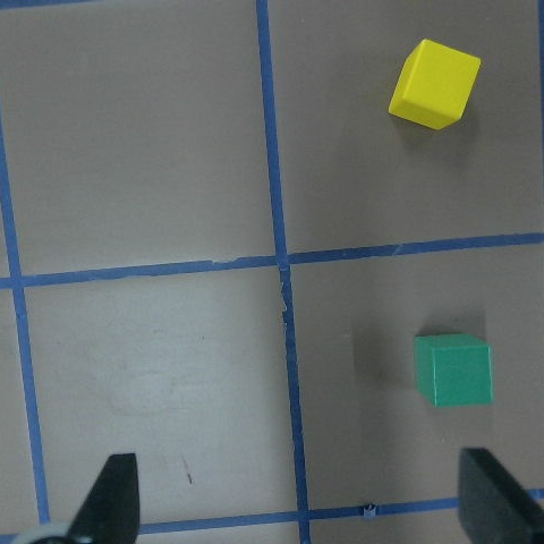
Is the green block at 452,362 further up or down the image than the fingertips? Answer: up
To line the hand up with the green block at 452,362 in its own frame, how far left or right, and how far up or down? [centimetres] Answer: 15.1 cm right, 4.4 cm down
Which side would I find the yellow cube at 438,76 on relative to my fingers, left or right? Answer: right
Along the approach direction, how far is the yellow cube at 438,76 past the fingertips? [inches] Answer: 10.7 in
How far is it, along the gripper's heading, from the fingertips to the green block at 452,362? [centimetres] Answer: 26.7 cm
